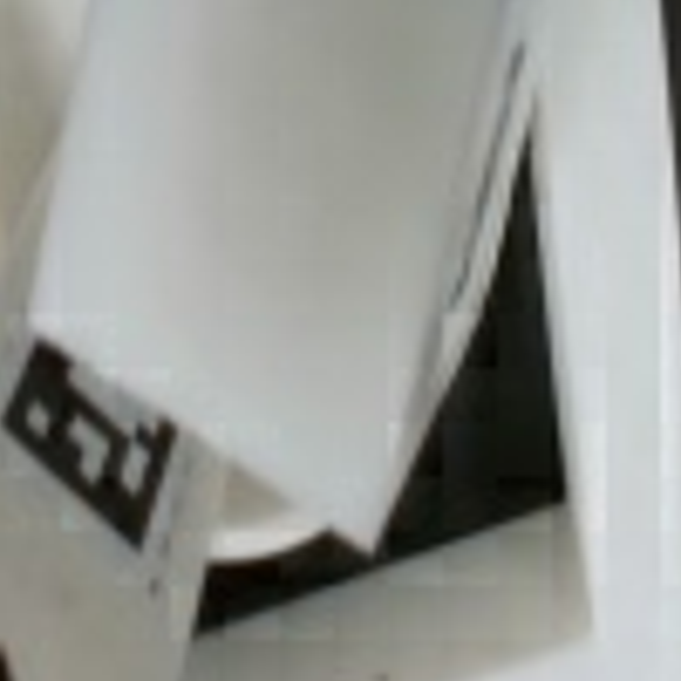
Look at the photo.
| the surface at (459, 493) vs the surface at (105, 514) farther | the surface at (459, 493) |
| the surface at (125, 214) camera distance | 0.101 m |
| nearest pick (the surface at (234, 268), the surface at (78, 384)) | the surface at (234, 268) |
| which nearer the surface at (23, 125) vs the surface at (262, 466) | the surface at (262, 466) |
